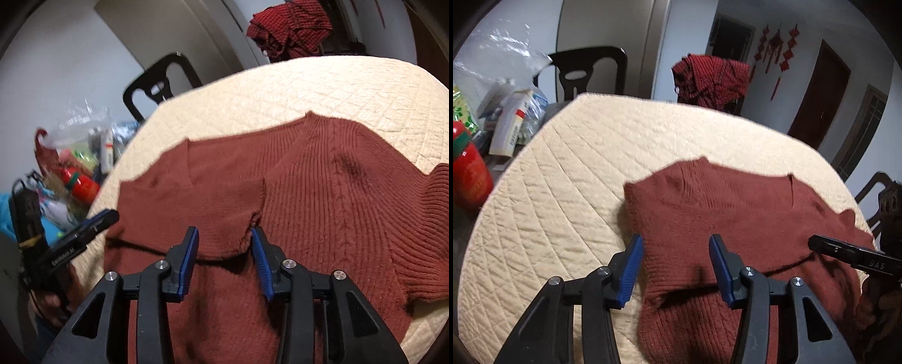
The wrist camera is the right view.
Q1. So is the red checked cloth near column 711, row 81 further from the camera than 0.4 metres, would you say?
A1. yes

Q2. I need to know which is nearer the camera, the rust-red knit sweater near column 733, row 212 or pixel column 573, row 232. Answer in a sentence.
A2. Looking at the rust-red knit sweater near column 733, row 212 and pixel column 573, row 232, the camera sits closer to pixel column 573, row 232.

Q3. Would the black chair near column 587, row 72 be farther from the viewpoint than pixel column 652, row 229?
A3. yes

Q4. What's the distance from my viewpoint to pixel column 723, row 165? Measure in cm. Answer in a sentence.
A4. In camera coordinates, pixel column 723, row 165 has a depth of 25.3 centimetres.

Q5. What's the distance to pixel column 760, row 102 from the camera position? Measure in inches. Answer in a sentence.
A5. The estimated depth of pixel column 760, row 102 from the camera is 91.9 inches.

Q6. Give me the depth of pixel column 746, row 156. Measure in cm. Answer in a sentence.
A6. The z-distance from the camera to pixel column 746, row 156 is 31.0 centimetres.

